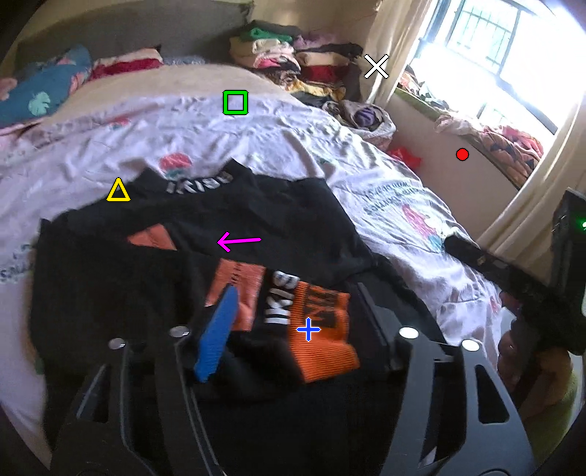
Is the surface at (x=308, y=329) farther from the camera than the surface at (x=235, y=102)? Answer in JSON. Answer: {"answer": false}
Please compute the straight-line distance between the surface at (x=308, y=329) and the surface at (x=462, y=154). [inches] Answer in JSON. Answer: {"answer_in": 65.8}
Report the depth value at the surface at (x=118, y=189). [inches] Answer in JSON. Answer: {"answer_in": 8.6}
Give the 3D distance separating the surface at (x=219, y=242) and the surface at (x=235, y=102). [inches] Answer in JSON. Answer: {"answer_in": 19.2}
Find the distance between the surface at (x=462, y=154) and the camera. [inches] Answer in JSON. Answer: {"answer_in": 46.3}
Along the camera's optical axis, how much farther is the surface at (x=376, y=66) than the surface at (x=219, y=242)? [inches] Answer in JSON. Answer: {"answer_in": 42.6}
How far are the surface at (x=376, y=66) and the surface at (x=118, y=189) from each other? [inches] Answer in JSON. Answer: {"answer_in": 73.5}
